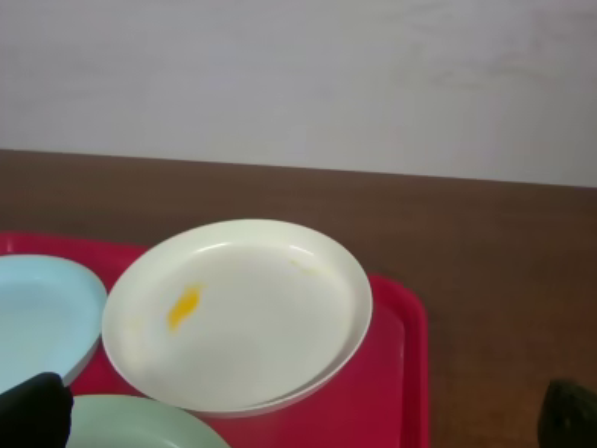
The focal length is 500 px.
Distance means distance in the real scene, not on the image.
how far apart the point at (26, 0) and the point at (510, 206)
Reply in plain English.
The segment joining the point at (26, 0) and the point at (510, 206) has a length of 62.6 centimeters.
Camera distance of the point at (26, 0)? Reply in plain English.
The distance from the camera to the point at (26, 0) is 59.4 centimeters.
How far apart, point to point, are the point at (509, 147) and the point at (363, 430)? Reply in plain English.
The real-world distance between the point at (509, 147) and the point at (363, 430) is approximately 43.5 centimeters.
Please tell me the depth of the point at (363, 430) as seen from the camera. Reply in plain English.
The depth of the point at (363, 430) is 29.0 centimeters.
Give the depth of the point at (509, 147) relative to the camera. Reply in plain English.
The range from the camera to the point at (509, 147) is 59.8 centimeters.
